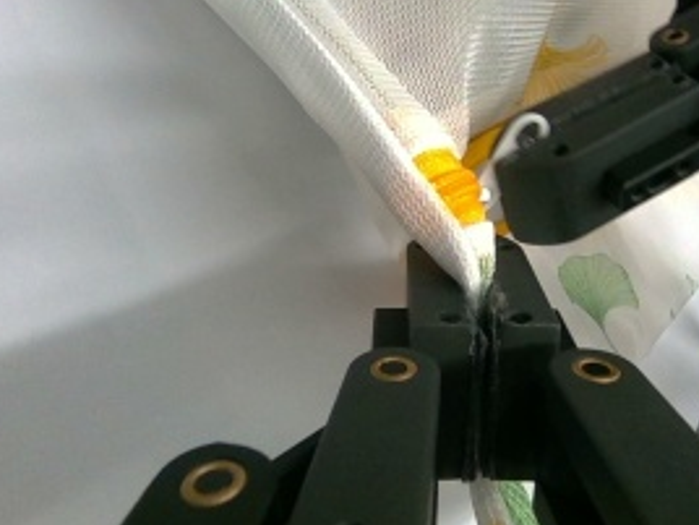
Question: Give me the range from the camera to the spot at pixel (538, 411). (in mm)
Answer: About 77 millimeters

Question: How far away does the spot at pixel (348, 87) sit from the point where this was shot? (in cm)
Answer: About 8 centimeters

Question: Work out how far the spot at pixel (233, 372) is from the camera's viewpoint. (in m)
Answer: About 0.13 meters

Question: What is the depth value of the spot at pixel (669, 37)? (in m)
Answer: About 0.12 meters

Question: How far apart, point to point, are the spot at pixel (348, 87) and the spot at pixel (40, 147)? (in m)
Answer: About 0.08 meters

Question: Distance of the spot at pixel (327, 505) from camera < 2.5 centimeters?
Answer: No

